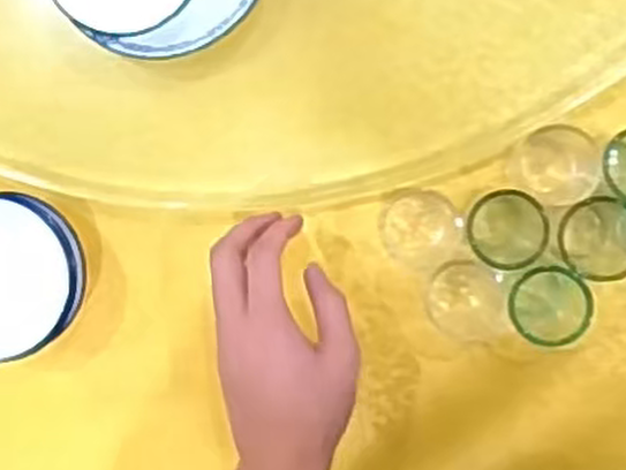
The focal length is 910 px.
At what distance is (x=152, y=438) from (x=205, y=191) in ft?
0.670

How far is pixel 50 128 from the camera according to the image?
0.670m

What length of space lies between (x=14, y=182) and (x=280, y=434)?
0.298 m

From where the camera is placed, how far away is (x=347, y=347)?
0.565 meters

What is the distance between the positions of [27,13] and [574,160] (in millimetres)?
417

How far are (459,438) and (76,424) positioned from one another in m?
0.292

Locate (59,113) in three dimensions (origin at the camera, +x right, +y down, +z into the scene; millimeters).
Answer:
(-193, -92, 668)

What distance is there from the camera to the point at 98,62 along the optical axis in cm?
66.1

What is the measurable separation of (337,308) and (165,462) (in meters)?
0.239

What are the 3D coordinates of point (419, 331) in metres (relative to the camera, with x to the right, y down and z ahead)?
(0.073, 0.067, 0.684)

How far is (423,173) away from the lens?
0.667 metres

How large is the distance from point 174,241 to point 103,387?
135 millimetres

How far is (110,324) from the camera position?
0.699 m

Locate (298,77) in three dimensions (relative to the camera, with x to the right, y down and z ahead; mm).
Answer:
(-12, -115, 656)

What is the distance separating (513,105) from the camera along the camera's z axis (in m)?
0.663

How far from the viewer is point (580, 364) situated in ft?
2.234

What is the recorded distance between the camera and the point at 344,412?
559 millimetres

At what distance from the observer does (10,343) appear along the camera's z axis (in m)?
0.637
